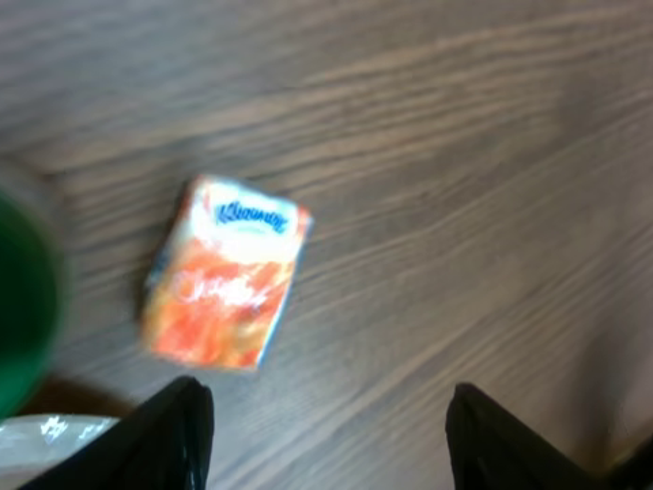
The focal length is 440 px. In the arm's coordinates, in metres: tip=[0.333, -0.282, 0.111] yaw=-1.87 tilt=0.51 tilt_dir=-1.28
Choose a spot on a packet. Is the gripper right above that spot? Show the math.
Packet: at (223, 270)
Spot straight below the gripper: (230, 293)
Error right in the image ≈ -0.002 m
Error up in the image ≈ 0.010 m
Image right, in the arm's axes = (cos(yaw), sin(yaw)) = (cos(-1.87), sin(-1.87)) = (-0.295, -0.956)
Image up, in the arm's axes = (-sin(yaw), cos(yaw)) = (0.956, -0.295)
Move = error right × image right + error up × image up = -0.002 × (-0.295, -0.956) + 0.010 × (0.956, -0.295) = (0.010, -0.001) m
Goal = tip + move = (0.333, -0.282) + (0.010, -0.001) = (0.343, -0.283) m
Distance to move = √(0.010² + (-0.001)²) = 0.010 m
Lined up (within 0.02 m)? 0.010 < 0.02, so yes
